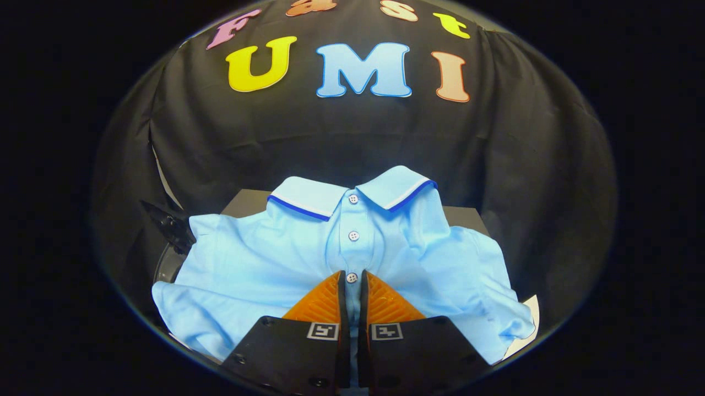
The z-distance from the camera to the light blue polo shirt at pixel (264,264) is 15 centimeters.
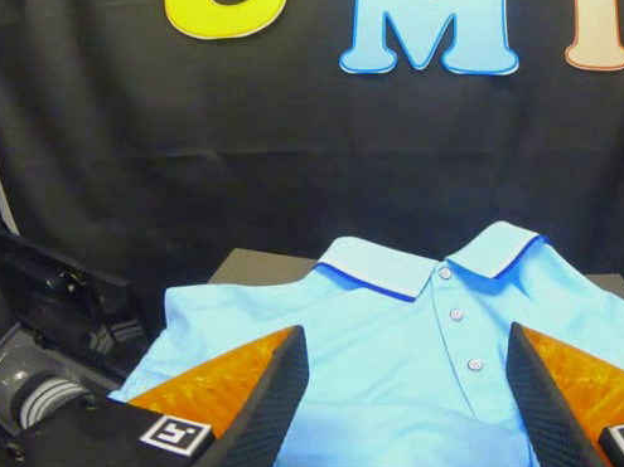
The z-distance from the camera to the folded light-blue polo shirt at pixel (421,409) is 20 centimeters.
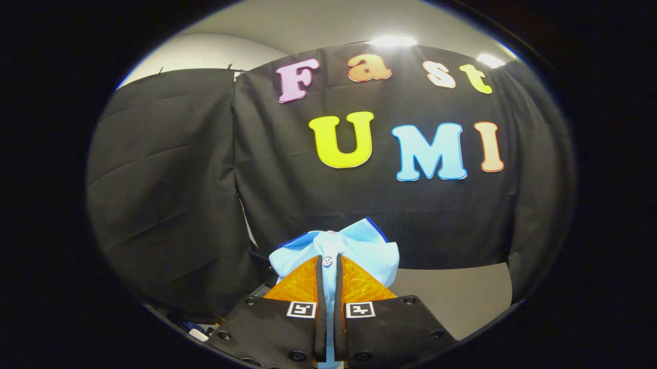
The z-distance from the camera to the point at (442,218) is 73 centimeters.
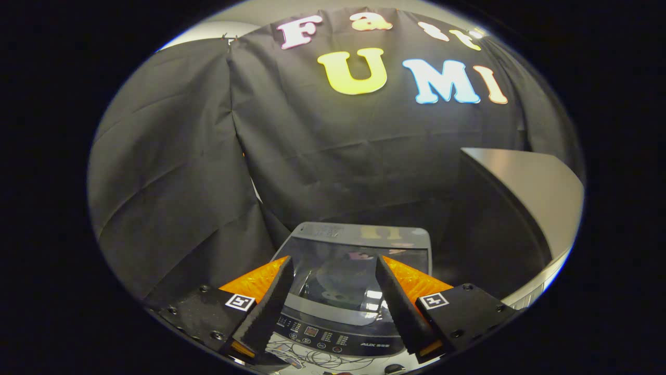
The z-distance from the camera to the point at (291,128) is 74 centimeters.
